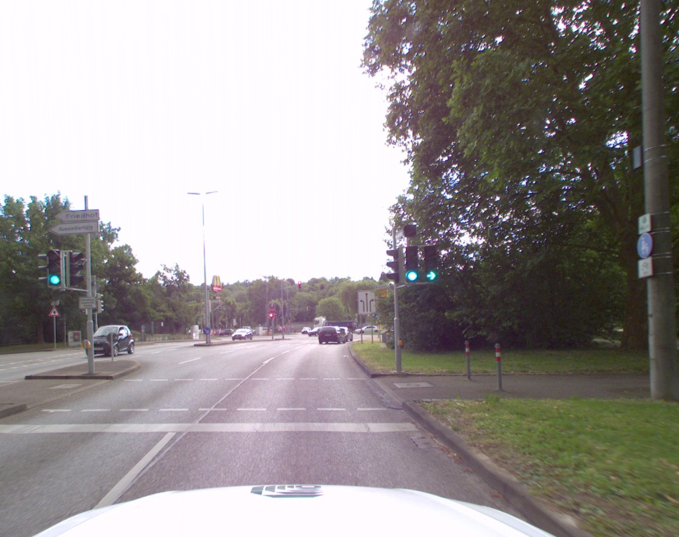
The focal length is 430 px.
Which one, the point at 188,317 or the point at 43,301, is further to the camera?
the point at 188,317

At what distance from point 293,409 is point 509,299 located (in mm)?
12776

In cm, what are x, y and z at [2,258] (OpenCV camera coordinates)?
(-3008, -101, 3510)

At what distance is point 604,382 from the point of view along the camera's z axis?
10.3m

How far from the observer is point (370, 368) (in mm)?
12906

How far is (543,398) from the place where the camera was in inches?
312

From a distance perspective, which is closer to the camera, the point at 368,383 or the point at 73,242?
the point at 368,383

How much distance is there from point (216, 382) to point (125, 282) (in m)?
39.6

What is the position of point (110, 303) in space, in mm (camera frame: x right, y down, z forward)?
(-22913, 3368, 40217)

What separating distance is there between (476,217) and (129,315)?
38.9 m

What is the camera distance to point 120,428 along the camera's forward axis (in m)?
5.74

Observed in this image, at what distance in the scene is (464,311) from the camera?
60.6 feet

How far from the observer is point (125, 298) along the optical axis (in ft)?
142

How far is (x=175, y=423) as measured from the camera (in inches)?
237

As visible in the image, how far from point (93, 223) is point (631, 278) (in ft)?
59.4

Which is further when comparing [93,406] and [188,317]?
[188,317]

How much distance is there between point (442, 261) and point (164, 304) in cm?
3991

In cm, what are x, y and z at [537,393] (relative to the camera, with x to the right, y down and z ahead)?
(381, 245, 885)

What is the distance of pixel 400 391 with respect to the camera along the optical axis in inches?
361

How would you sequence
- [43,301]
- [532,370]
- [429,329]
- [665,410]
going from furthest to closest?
[43,301] → [429,329] → [532,370] → [665,410]

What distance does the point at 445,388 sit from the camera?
9423 millimetres

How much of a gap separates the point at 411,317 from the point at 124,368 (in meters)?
12.7

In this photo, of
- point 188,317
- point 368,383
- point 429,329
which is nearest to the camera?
point 368,383
